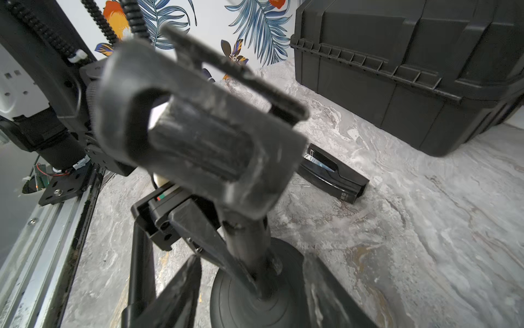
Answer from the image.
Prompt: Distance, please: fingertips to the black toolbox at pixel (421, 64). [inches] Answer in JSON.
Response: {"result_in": 13.1}

